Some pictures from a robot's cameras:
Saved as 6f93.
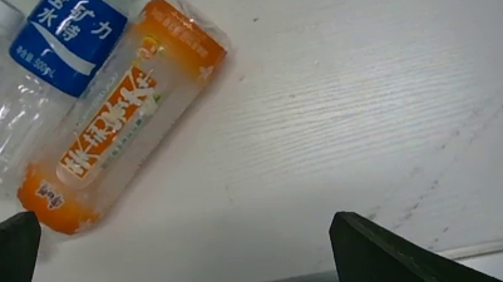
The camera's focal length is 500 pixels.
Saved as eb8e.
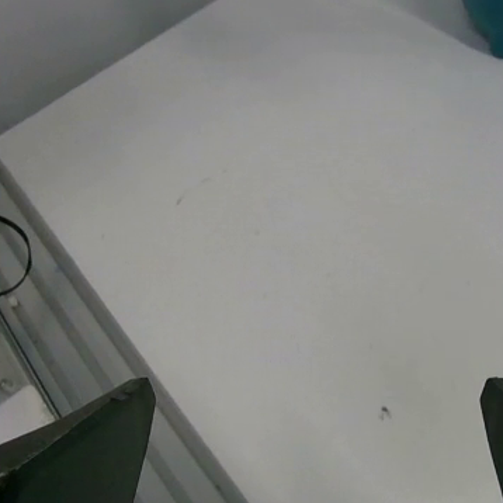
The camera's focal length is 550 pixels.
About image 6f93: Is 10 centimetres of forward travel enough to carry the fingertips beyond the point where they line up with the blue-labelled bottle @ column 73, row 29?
No

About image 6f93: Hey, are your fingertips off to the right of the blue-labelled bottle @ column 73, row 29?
Yes

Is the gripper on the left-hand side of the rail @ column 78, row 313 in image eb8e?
No

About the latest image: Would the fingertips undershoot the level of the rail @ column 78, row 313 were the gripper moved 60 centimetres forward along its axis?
No

